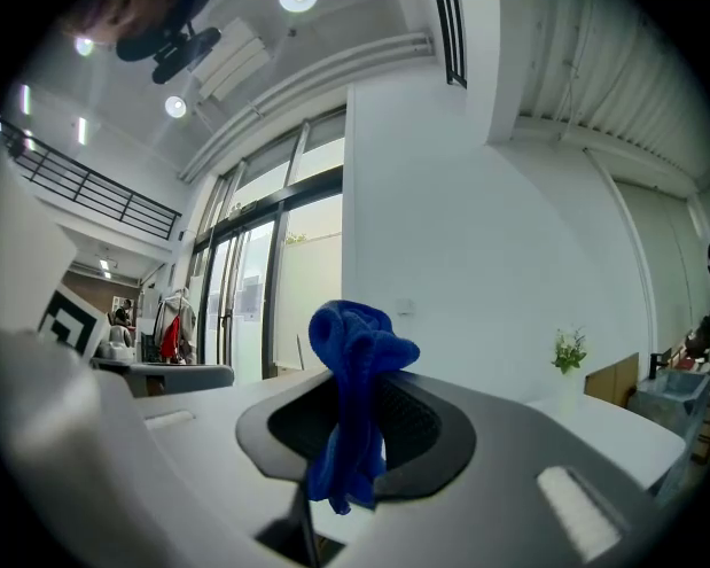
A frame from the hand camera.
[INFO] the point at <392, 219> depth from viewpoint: 1.02 metres
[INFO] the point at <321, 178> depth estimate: 1.68 metres
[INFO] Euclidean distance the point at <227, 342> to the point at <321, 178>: 2.21 metres
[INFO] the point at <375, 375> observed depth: 0.09 metres
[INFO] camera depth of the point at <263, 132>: 2.45 metres
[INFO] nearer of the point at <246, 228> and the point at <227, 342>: the point at <227, 342>
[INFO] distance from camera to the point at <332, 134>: 2.07 metres
